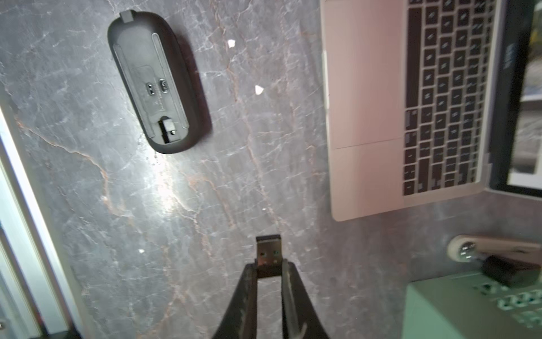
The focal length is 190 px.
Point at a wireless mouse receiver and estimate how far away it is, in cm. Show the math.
Pixel: (144, 45)
Endpoints: (127, 90), (186, 68)
Size in the image = √((186 - 127)² + (90 - 68)²) = 63 px
True size ≈ 5.3 cm
Distance = focal length × true size / size in the image = 190 × 5.3 / 63 = 16.0 cm
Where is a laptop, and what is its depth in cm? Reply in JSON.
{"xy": [433, 114], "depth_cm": 22.2}
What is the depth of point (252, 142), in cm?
21.1
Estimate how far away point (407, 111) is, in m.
0.22
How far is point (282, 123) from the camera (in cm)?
21.1
